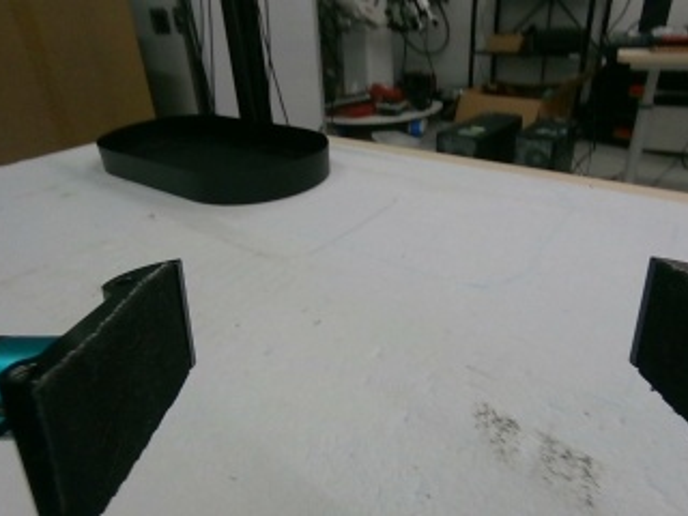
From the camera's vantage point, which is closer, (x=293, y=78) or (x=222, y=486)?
(x=222, y=486)

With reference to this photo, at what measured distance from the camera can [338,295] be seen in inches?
11.00

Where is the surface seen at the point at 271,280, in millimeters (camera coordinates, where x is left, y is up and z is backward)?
(45, -14, -299)

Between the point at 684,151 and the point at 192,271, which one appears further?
the point at 684,151

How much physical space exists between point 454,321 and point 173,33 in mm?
2334

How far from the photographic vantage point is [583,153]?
230.3 centimetres

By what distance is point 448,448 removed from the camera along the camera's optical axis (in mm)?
182

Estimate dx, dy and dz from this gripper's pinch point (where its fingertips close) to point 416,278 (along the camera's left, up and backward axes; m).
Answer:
(-0.032, -0.006, -0.179)

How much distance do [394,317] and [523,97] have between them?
2.546m

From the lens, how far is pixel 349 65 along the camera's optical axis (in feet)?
10.483

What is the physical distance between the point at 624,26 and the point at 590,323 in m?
2.803

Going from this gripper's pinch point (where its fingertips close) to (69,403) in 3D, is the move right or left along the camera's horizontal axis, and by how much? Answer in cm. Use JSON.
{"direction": "left", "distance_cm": 4.6}

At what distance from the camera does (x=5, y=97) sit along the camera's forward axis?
163.8 centimetres

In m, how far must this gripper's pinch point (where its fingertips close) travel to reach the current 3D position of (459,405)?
0.112

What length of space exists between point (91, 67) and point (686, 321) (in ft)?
7.082

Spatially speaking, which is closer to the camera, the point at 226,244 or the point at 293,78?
the point at 226,244

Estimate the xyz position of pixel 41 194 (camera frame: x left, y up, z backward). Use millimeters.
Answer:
(299, 63, -472)

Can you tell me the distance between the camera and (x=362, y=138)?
2875mm

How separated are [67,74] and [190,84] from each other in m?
0.580

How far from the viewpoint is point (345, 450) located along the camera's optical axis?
18.5cm

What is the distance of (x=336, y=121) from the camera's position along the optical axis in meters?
2.892

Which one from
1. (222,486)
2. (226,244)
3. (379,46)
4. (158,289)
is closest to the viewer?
(158,289)

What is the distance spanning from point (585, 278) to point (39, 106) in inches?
78.41

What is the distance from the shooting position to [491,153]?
66.77 inches

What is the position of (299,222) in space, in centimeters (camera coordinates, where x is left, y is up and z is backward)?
(3.5, 2.8, -37.5)

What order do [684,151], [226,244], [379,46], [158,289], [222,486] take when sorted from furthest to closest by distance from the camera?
1. [379,46]
2. [684,151]
3. [226,244]
4. [222,486]
5. [158,289]

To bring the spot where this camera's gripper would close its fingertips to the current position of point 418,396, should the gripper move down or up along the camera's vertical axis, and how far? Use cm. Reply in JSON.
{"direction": "down", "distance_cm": 5.5}
